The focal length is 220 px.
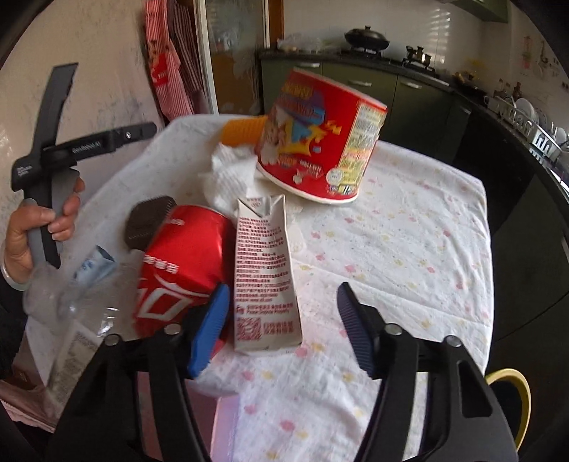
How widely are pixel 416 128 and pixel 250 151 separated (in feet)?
4.915

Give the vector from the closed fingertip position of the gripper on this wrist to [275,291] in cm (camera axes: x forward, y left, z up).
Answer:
(0.2, 0.5, 0.1)

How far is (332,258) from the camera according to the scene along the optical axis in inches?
8.19

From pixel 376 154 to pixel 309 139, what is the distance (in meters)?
0.173

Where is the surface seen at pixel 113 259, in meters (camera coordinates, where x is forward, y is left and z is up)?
(0.196, 0.195, -0.030)

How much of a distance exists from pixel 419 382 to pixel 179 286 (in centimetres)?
20.9

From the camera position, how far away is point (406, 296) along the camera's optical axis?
178 millimetres

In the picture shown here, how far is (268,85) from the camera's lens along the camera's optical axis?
4.165ft

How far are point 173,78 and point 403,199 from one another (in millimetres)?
1099

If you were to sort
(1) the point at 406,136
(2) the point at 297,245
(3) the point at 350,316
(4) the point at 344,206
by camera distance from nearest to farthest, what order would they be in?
(3) the point at 350,316 → (2) the point at 297,245 → (4) the point at 344,206 → (1) the point at 406,136

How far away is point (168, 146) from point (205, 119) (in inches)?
4.39

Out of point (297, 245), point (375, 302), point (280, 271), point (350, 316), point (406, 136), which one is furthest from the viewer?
point (406, 136)

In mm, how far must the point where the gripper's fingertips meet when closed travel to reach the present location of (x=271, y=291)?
8

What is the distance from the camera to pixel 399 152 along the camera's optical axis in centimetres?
29.4

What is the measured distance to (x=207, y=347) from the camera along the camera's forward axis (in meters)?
0.078

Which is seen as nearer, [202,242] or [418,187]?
[202,242]

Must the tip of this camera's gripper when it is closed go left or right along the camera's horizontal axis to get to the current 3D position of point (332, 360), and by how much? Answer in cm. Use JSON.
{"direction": "right", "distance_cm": 3.9}

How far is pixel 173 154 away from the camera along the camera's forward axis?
34.9 centimetres

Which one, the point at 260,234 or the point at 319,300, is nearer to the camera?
the point at 260,234

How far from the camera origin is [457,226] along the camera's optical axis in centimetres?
23.0

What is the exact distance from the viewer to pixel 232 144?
325mm

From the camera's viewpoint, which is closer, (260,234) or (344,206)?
(260,234)

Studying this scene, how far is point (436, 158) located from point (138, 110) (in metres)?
1.894

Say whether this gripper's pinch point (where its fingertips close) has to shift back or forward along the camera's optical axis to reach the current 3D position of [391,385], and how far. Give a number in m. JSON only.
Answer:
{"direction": "back", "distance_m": 0.083}

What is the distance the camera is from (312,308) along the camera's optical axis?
0.583ft

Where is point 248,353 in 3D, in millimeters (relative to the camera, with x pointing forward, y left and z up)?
(111, 19, -68)

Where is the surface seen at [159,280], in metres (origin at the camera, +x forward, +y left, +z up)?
(0.126, 0.082, -0.031)
